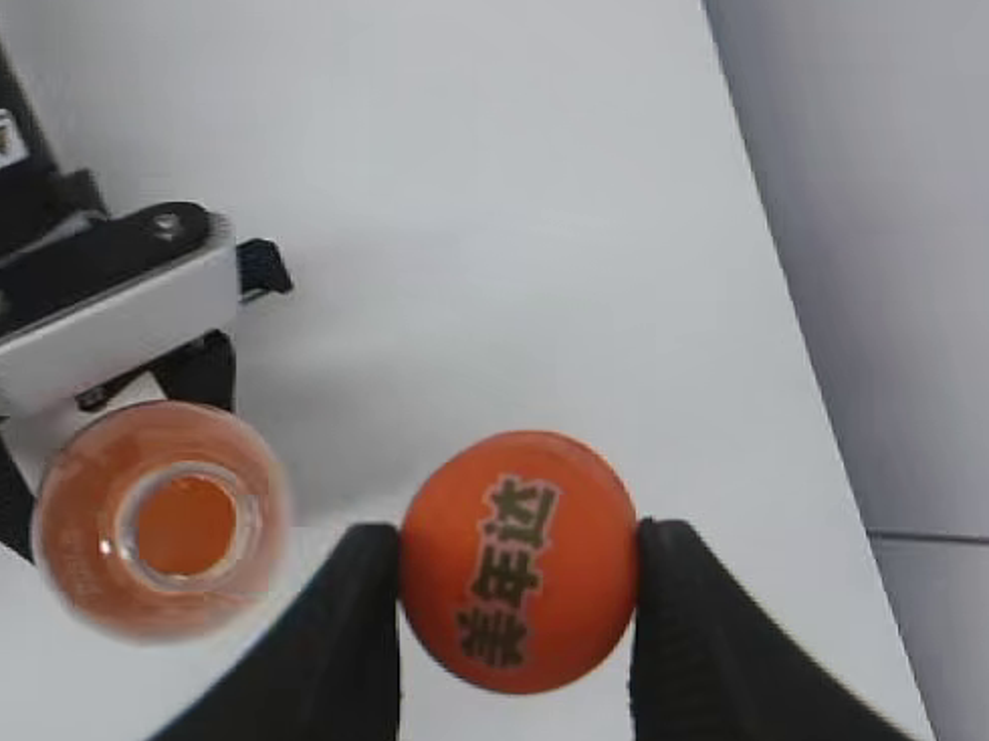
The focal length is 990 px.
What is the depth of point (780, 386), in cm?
54.0
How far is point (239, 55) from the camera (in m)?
0.446
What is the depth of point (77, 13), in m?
0.423
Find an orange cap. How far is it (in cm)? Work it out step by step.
Position in the image: (519, 560)
Edges: (518, 431), (518, 695)
Span in pixels = 695 - 431 = 264 px
Physical span ~ 3.1 cm
Distance from the camera = focal length * physical span / span in pixels = 990 * 3.1 / 264 = 11.6 cm
